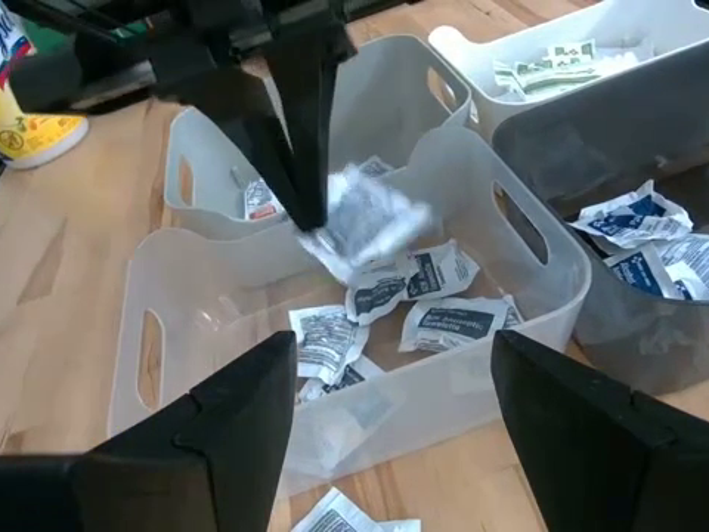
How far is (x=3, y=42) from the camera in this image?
0.488 metres

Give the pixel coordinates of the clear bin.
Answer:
(523, 274)

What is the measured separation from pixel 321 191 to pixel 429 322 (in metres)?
0.090

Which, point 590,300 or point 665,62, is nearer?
point 590,300

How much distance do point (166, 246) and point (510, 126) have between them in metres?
0.190

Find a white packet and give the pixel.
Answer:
(374,222)

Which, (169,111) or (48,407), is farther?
(169,111)

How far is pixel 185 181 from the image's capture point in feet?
1.090

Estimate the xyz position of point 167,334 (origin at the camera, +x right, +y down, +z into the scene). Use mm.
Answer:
(-105, 39, 269)

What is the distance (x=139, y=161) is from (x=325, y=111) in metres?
0.383

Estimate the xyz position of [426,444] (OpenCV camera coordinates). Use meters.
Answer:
(0.032, 0.079, 0.212)

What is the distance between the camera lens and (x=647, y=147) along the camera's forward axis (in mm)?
281

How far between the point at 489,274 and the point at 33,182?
0.517m

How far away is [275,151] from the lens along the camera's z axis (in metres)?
0.182

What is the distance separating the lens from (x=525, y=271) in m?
0.222

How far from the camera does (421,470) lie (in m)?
0.208

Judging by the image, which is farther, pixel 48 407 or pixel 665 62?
pixel 48 407

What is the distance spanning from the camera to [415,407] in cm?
18.2

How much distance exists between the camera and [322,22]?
171 mm

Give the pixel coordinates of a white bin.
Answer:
(643, 59)
